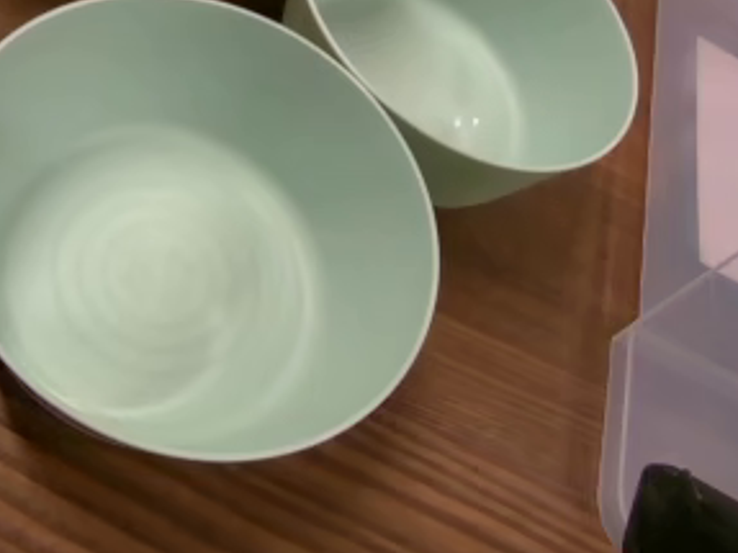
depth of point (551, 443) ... 26cm.
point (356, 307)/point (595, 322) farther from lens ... Point (595, 322).
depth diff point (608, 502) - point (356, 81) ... 4cm.
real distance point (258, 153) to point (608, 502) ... 14cm.
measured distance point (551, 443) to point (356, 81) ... 12cm.
